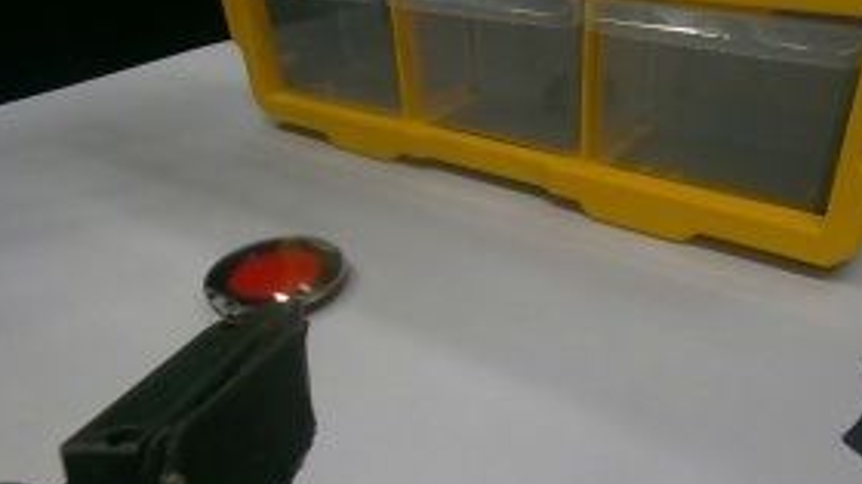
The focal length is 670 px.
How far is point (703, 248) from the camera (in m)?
0.319
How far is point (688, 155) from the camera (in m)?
0.311
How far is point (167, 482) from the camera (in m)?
0.061
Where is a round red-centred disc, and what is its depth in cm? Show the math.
Location: (290, 269)
Edges: (207, 281), (342, 267)
Size in pixels = sqrt((342 - 207)**2 + (281 - 267)**2) = 136 px
Real size ~ 6.0 cm
Distance = focal length * real size / size in pixels = 670 * 6.0 / 136 = 29.6 cm
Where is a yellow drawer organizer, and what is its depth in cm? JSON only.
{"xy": [648, 72], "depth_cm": 30.2}
